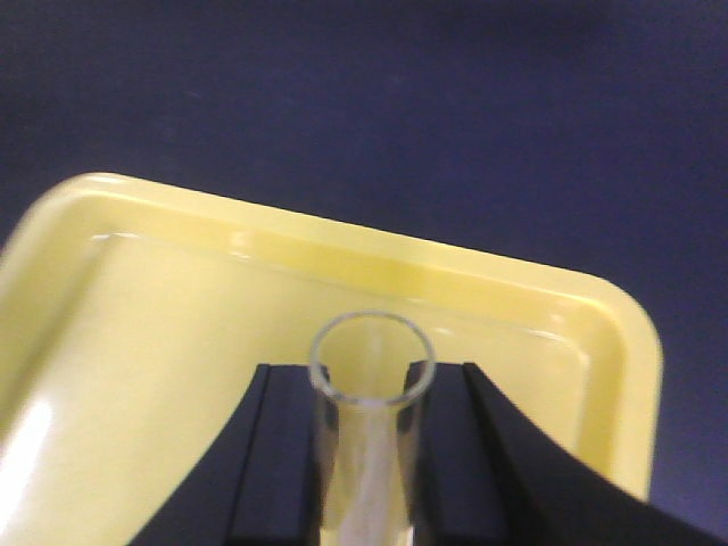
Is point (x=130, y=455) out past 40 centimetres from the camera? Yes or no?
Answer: No
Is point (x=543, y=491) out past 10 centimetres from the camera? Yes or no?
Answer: No
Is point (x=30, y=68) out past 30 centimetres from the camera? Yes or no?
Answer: Yes
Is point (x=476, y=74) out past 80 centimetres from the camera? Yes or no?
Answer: No
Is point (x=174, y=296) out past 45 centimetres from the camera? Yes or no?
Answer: No
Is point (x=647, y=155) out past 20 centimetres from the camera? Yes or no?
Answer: Yes
